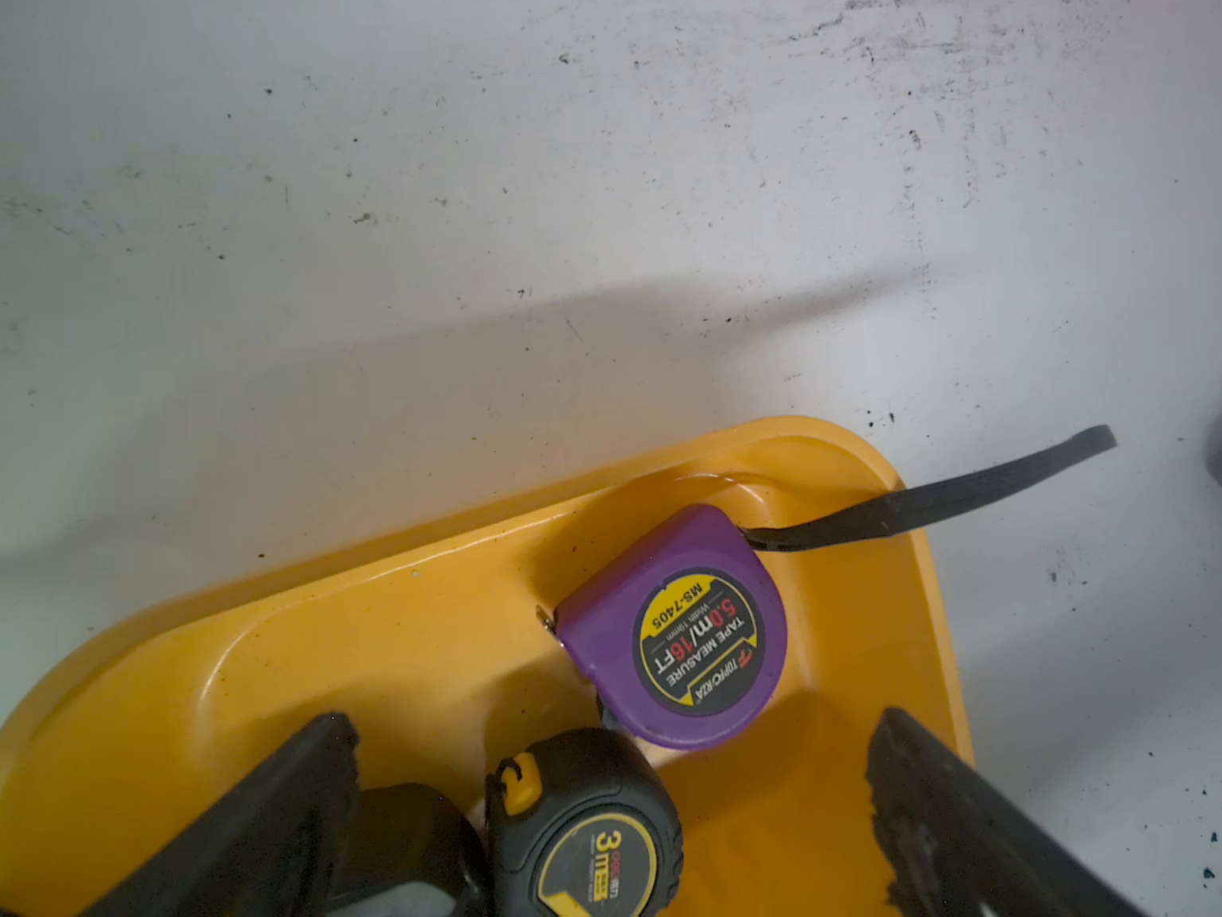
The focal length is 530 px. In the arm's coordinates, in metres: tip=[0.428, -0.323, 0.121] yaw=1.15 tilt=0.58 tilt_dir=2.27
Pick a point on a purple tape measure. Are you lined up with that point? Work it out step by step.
Purple tape measure: at (673, 627)
Spot straight below the gripper: (536, 595)
Error right in the picture ~ 0.041 m
Error up in the picture ~ -0.006 m
Picture right, in the arm's axes = (cos(yaw), sin(yaw)) = (cos(1.15), sin(1.15)) = (0.408, 0.913)
Picture up, in the arm's axes = (-sin(yaw), cos(yaw)) = (-0.913, 0.408)
Move = error right * picture right + error up * picture up = 0.041 * (0.408, 0.913) + (-0.006) * (-0.913, 0.408) = (0.022, 0.035) m
New position = tip + move = (0.428, -0.323) + (0.022, 0.035) = (0.450, -0.288) m
Length of the move = sqrt(0.022**2 + 0.035**2) = 0.041 m
Lined up (within 0.02 m)? 0.041 >= 0.02, so no
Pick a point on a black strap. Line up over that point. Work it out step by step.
Black strap: at (901, 511)
Spot straight below the gripper: (536, 595)
Error right in the picture ~ 0.101 m
Error up in the picture ~ 0.031 m
Picture right, in the arm's axes = (cos(yaw), sin(yaw)) = (cos(1.15), sin(1.15)) = (0.408, 0.913)
Picture up, in the arm's axes = (-sin(yaw), cos(yaw)) = (-0.913, 0.408)
Move = error right * picture right + error up * picture up = 0.101 * (0.408, 0.913) + 0.031 * (-0.913, 0.408) = (0.013, 0.105) m
New position = tip + move = (0.428, -0.323) + (0.013, 0.105) = (0.441, -0.218) m
Length of the move = sqrt(0.013**2 + 0.105**2) = 0.106 m
Lined up already (within 0.02 m)? 0.106 >= 0.02, so no
